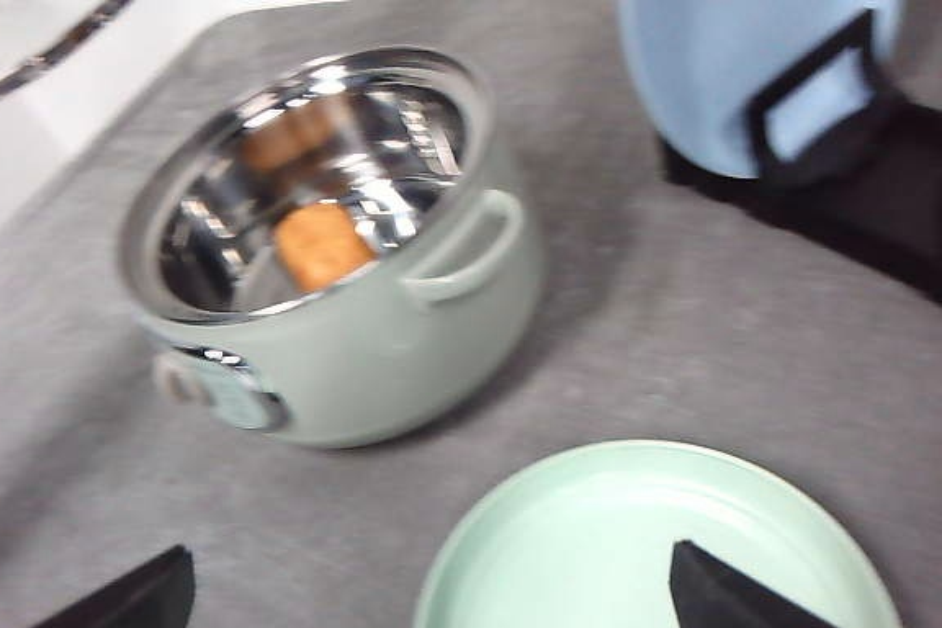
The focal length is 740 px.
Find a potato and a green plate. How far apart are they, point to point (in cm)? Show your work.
Potato: pixel (322, 242), depth ≈ 44.3 cm
Green plate: pixel (656, 622), depth ≈ 33.1 cm
Offset across the image ≈ 25.3 cm
Depth offset = 44.3 - 33.1 = 11.2 cm
Straight-line distance = √(offset across the image² + depth offset²) = √(25.3² + 11.2²) = 27.7 cm
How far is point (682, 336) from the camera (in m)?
0.431
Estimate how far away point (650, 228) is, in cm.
49.2
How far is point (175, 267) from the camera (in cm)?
46.4
